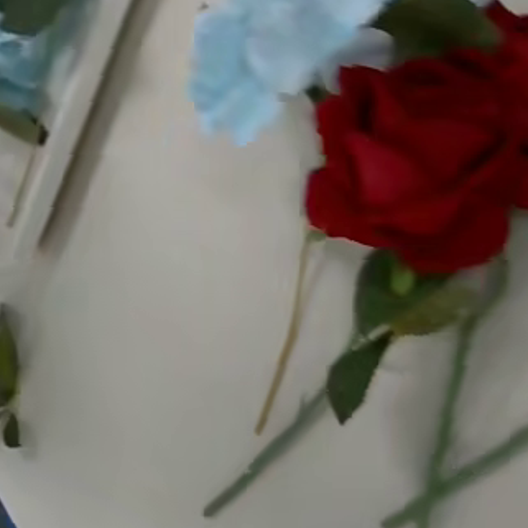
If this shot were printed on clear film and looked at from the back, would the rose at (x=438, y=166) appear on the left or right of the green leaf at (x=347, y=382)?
Left
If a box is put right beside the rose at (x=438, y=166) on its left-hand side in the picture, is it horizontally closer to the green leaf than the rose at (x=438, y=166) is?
Yes
